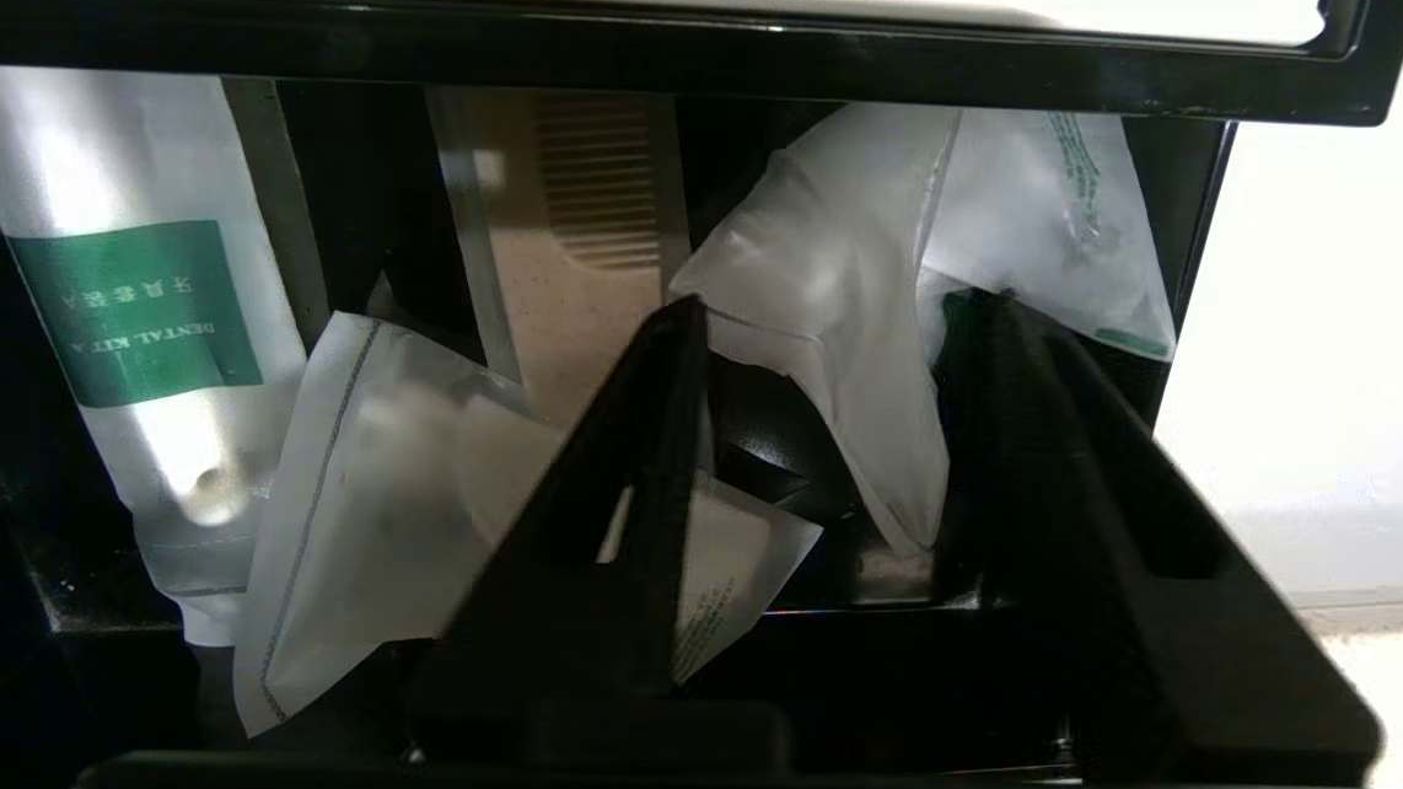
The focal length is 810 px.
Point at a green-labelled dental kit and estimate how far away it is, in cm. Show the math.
Position in the image: (149, 318)
Edge pixels: (61, 370), (290, 304)
Span in pixels = √((290 − 61)² + (370 − 304)²) = 238 px
Physical span ≈ 3.6 cm
Depth = focal length × physical span / span in pixels = 810 × 3.6 / 238 = 12.3 cm
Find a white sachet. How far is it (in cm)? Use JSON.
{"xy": [822, 329], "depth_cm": 13.7}
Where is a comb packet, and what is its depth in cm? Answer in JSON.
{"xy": [578, 232], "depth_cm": 13.5}
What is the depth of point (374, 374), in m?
0.133
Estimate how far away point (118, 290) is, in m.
0.122
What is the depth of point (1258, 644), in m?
0.079
